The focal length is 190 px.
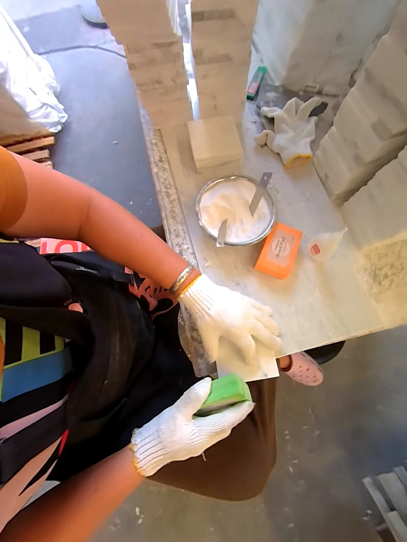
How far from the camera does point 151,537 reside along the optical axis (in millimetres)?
957

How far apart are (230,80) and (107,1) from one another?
0.706 feet

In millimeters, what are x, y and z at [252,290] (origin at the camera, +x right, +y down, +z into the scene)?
(94, 37, 368)

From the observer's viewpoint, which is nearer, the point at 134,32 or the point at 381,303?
the point at 134,32

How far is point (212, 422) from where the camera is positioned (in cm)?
27.5

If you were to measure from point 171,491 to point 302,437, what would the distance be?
758 millimetres

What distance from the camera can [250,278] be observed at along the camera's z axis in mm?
374

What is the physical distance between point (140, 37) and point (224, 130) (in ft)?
0.644

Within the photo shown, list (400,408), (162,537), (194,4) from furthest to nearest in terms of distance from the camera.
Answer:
(400,408) → (162,537) → (194,4)

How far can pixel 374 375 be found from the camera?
1.063 m

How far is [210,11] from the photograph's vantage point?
28.9 cm

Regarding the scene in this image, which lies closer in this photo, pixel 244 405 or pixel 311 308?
pixel 244 405

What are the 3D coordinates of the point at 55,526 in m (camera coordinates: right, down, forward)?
(-0.173, 0.298, 0.226)

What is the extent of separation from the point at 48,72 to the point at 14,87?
0.334 m

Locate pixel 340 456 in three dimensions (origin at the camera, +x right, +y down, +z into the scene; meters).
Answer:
(0.704, 0.954, 0.997)

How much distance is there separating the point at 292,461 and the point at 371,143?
4.606ft

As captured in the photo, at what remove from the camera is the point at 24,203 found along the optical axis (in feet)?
0.640

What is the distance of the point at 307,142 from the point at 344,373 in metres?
1.263

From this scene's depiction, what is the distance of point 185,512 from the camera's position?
99.2 centimetres

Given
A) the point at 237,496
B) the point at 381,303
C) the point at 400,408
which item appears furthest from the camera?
the point at 400,408

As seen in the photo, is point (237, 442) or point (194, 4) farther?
point (237, 442)

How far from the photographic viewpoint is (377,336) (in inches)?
51.96

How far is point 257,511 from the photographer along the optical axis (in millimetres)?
956
